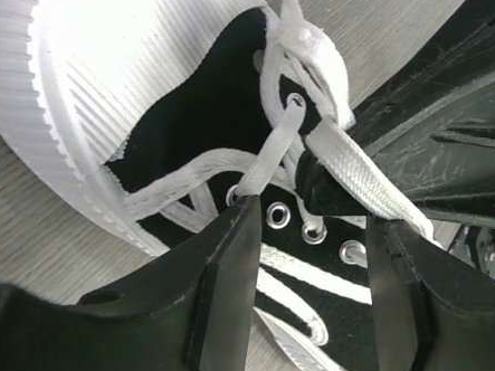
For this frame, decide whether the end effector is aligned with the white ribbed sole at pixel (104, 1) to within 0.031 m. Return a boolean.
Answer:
false
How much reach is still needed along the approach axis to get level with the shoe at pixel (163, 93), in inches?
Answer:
0.6 in
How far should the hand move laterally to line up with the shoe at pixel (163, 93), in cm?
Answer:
4.0 cm left
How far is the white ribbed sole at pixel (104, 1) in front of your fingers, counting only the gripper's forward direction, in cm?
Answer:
2.2 cm
